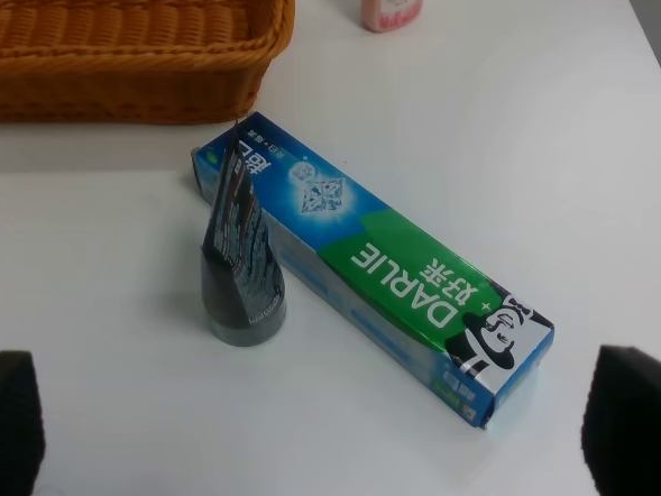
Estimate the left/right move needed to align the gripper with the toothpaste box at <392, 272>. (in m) 0.053 to the right
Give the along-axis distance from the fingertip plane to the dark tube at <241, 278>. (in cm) 19.9
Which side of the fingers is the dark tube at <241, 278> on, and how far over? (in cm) 2.7 to the left
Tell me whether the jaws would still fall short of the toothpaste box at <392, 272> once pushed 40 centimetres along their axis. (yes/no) no
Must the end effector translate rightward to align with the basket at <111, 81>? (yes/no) no
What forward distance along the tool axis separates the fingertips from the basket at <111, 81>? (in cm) 35.7
